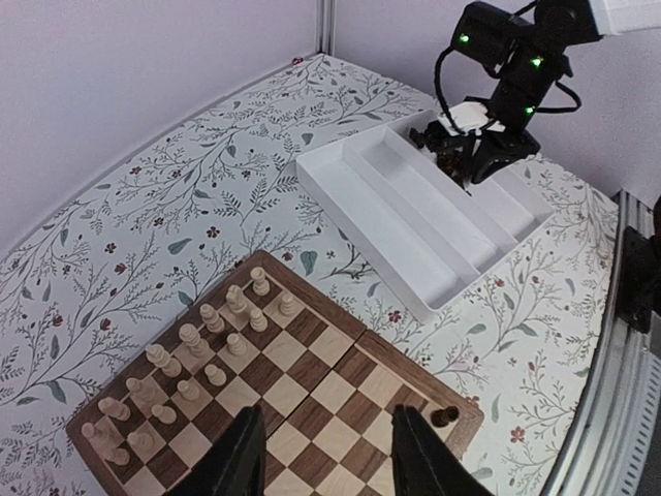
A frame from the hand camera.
<question>Quick check: how far is the point at 502,337 from the point at 155,63? (Unit: cm)</question>
<answer>approx. 62.1 centimetres</answer>
<question>From where this photo was taken, how far away is the point at 411,355? (Unit: cm)</question>
<answer>approx. 33.6 centimetres</answer>
<question>Estimate the camera's range to the point at 559,363. (Unit: cm)</question>
<answer>approx. 32.8 centimetres</answer>
<question>Please compute the straight-line distance between the point at 411,355 and the point at 457,210. (Unit: cm)</question>
<answer>approx. 21.6 centimetres</answer>
<question>Report the depth value at the point at 155,63. (Unit: cm)</question>
<answer>approx. 46.6 centimetres</answer>
<question>Distance from camera: which is greater, the point at 397,336 or the point at 457,210?</question>
<answer>the point at 457,210</answer>
<question>How far back from the lens is the point at 459,383? (Unit: cm)</question>
<answer>approx. 31.9 centimetres</answer>
